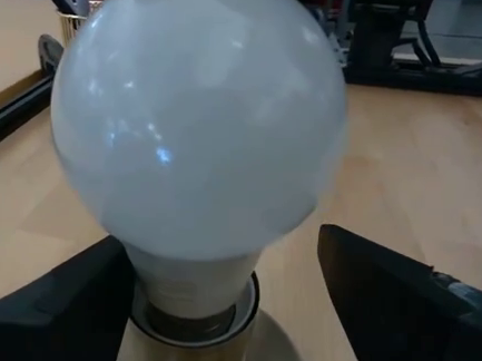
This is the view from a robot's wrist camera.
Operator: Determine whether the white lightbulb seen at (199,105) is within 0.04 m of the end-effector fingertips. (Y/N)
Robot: N.
